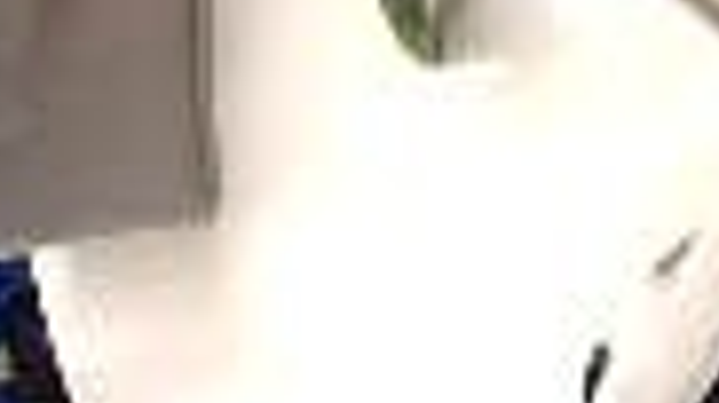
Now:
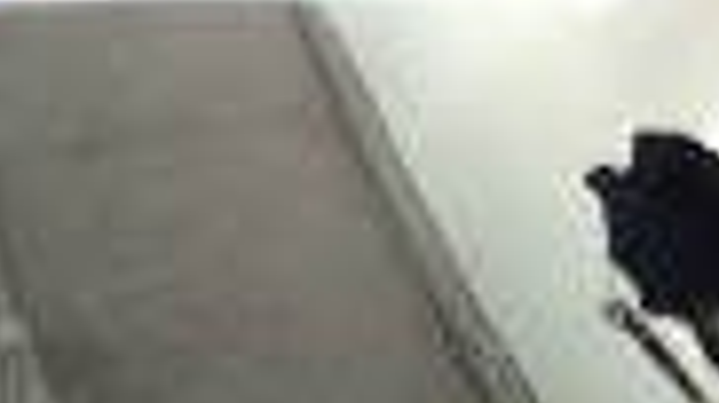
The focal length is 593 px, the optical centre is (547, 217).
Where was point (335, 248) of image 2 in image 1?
out of view
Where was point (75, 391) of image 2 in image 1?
out of view
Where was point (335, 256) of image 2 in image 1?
out of view
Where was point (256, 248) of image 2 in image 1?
out of view
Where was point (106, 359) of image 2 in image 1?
out of view
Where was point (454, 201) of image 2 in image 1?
out of view
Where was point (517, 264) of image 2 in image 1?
out of view
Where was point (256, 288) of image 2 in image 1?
out of view
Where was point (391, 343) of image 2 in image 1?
out of view
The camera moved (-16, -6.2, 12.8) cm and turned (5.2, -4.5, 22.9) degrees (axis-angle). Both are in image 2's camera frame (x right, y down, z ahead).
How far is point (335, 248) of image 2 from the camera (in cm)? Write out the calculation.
In image 1: out of view, so can't triangulate
Depth by eye ≈ 11.3 cm
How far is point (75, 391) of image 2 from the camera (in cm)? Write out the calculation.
In image 1: out of view, so can't triangulate
Depth by eye ≈ 6.8 cm
